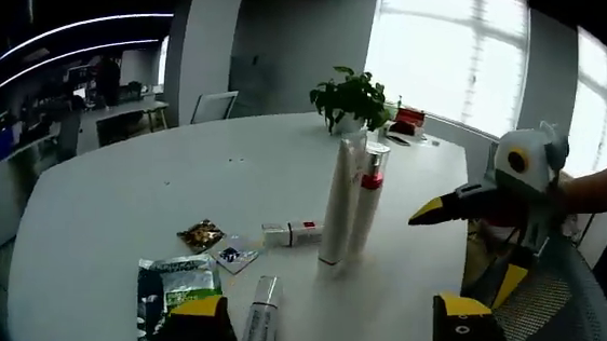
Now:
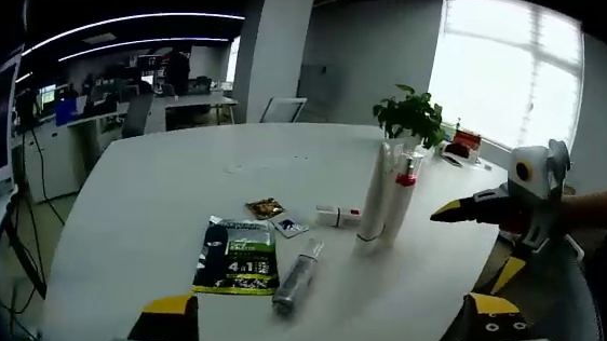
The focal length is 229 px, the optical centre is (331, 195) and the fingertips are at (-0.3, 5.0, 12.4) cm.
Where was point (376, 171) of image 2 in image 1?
[337, 177]
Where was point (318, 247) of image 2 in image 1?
[273, 286]
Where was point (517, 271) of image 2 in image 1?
[520, 281]
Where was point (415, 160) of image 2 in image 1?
[380, 155]
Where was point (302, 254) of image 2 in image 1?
[257, 301]
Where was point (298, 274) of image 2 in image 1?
[258, 332]
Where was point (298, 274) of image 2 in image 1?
[258, 333]
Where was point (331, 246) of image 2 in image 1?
[288, 277]
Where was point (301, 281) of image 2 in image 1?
out of view
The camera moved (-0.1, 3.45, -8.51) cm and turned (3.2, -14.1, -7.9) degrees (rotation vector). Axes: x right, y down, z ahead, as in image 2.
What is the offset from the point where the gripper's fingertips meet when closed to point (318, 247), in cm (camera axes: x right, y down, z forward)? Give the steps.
Match in image 1: (273, 286)
Lens distortion: too large to triangulate
Depth ≈ 32.2 cm
Right of the camera ≈ -1.9 cm
Down from the camera ≈ 7.5 cm
From the fingertips = (right, down, depth) − fingertips = (-1.9, 7.5, 32.2) − (-0.3, 5.0, 12.4) = (-1.6, 2.5, 19.8) cm
Is that point where the fingertips would close? no
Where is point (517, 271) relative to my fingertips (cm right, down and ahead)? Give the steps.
Match in image 1: (520, 281)
Lens distortion: too large to triangulate
Depth ≈ 18.6 cm
Right of the camera ≈ 21.4 cm
Down from the camera ≈ 8.7 cm
From the fingertips = (right, down, depth) − fingertips = (21.4, 8.7, 18.6) − (-0.3, 5.0, 12.4) = (21.7, 3.7, 6.2) cm
Is that point where the fingertips would close? no
